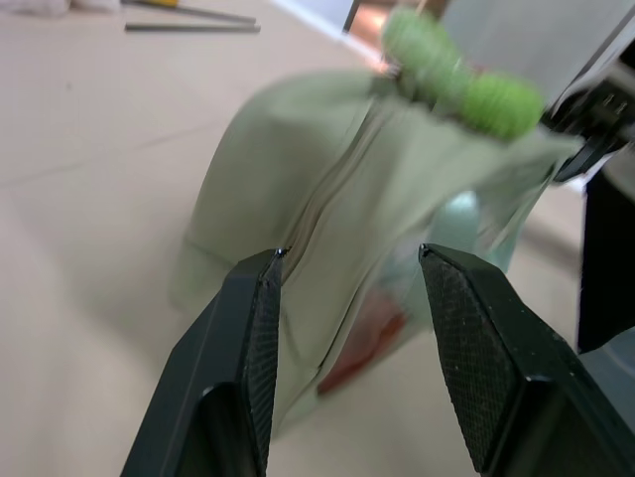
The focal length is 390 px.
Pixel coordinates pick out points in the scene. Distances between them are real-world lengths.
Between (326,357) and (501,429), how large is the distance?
0.267 ft

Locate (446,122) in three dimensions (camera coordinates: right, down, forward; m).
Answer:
(0.048, -0.044, 0.147)

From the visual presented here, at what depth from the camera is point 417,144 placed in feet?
0.45

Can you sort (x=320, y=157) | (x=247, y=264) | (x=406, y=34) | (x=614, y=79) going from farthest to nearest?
1. (x=614, y=79)
2. (x=406, y=34)
3. (x=320, y=157)
4. (x=247, y=264)

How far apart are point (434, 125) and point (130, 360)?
172 millimetres

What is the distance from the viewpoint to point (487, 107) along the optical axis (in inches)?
5.66

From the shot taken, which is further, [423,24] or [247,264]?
[423,24]

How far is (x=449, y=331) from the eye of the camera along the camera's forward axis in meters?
0.08

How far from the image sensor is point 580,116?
268 mm

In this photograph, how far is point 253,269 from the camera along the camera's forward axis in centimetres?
8.5

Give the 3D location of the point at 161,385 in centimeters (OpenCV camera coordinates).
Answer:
(-2.5, 2.3, 6.0)

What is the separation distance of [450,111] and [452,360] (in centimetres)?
10.4

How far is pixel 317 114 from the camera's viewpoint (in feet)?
0.42

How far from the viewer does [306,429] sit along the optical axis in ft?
0.62

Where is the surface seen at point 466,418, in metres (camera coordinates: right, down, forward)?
(0.028, 0.034, 0.073)

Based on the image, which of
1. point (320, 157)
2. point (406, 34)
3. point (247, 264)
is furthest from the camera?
point (406, 34)

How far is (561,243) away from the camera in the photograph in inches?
18.13

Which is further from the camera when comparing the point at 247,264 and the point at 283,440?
the point at 283,440

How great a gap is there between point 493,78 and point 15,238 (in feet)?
0.80

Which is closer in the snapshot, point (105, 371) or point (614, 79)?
point (105, 371)

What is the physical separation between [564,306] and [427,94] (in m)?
0.31

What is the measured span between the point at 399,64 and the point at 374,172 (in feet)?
0.22

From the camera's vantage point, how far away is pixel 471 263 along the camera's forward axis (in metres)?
0.08
